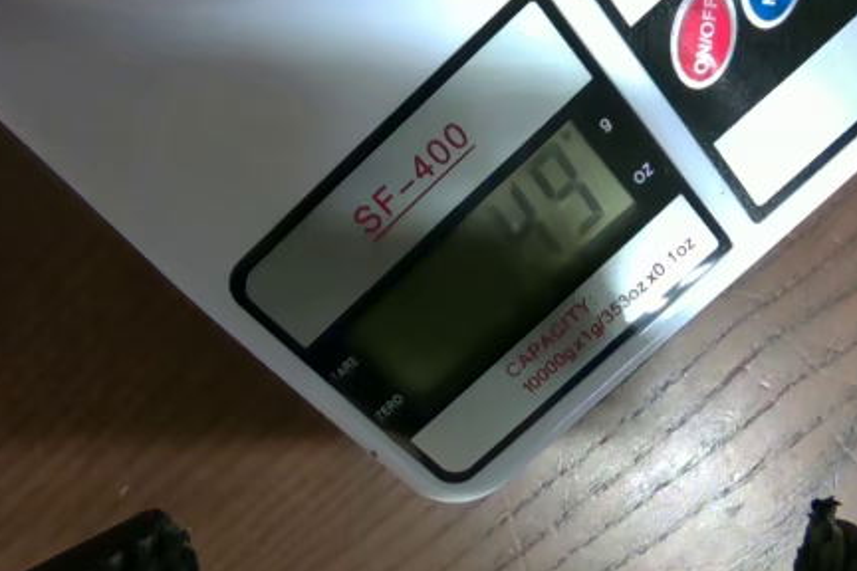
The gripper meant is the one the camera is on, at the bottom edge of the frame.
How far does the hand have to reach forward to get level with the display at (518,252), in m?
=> The display at (518,252) is 0.033 m ahead.
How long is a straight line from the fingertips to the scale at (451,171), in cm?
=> Approximately 6.0 cm.
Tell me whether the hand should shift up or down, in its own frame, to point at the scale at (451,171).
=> Move the gripper up.
